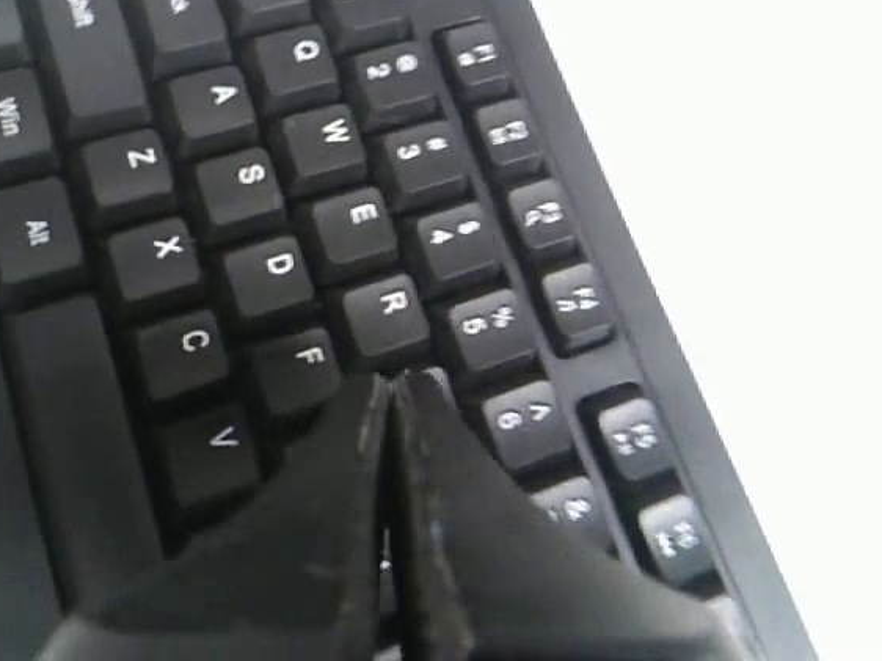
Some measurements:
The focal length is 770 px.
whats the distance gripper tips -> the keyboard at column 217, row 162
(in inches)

Close to 3 inches.

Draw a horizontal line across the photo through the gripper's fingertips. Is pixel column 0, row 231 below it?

No.

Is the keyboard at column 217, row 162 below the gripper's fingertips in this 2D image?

No.

